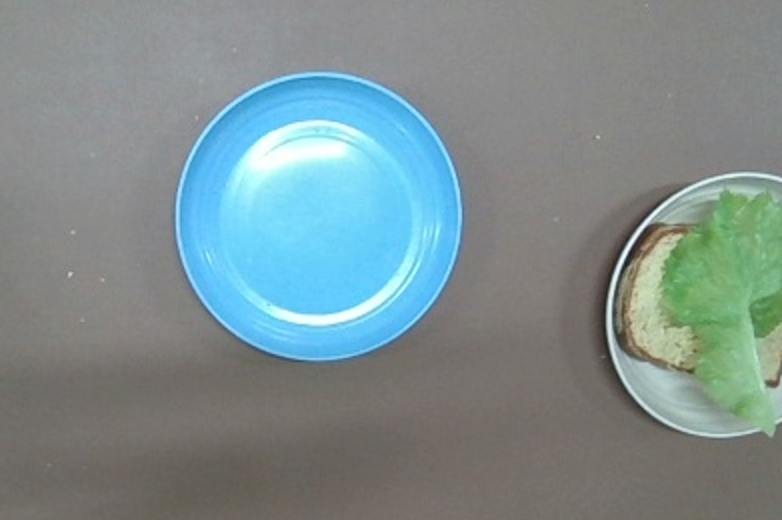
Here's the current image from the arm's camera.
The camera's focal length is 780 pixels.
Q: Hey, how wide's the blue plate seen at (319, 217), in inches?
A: I'd say 7.9 inches.
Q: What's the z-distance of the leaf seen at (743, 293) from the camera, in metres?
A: 0.544 metres, roughly.
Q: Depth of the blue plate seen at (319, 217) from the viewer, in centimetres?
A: Its depth is about 55.4 centimetres.
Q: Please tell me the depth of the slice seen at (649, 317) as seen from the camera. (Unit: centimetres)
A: It's 56.7 centimetres away.
